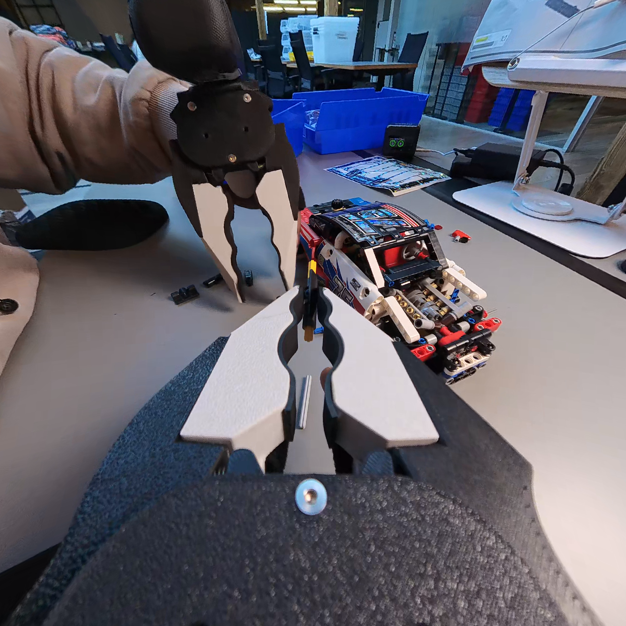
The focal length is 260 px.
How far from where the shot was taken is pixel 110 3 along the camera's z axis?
15.054 ft

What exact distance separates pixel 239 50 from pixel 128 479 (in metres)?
0.186

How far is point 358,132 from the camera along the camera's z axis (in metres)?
0.632

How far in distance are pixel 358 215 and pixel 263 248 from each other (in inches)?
5.61

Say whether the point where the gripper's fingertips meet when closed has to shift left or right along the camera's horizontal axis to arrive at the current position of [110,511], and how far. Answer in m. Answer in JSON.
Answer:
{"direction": "left", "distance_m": 0.039}

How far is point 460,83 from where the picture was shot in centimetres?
405.7

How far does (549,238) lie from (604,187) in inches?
92.62

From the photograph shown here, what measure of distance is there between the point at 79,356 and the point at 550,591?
298 mm

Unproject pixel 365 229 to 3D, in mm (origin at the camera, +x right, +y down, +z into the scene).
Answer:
(45, -72, 225)

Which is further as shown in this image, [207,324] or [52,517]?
[207,324]

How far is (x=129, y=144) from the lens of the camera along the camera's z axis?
0.240m

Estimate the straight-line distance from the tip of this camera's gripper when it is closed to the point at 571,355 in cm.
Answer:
22.3

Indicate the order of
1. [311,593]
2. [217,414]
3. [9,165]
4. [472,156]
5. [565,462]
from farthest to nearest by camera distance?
[472,156], [9,165], [565,462], [217,414], [311,593]

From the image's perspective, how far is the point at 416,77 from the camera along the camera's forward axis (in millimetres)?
4699

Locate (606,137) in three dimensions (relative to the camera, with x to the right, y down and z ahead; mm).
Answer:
(3608, -2160, 3231)

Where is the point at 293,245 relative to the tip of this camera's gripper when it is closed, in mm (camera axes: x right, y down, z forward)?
(-17, -44, 75)

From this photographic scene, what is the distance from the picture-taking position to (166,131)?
232 mm

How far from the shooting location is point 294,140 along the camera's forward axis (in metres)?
0.593

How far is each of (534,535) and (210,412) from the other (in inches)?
2.84

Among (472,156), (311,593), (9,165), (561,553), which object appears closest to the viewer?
(311,593)

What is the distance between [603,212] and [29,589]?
0.656 metres

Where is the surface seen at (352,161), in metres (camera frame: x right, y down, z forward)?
(0.091, -0.347, 0.600)

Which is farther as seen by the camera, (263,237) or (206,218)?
(263,237)

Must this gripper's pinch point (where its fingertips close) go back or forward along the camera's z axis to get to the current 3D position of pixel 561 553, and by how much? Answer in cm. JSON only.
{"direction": "back", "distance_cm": 2.3}

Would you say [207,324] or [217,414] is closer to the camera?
[217,414]

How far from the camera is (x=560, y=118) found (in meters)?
3.773

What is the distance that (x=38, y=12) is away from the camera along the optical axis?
443.8 centimetres
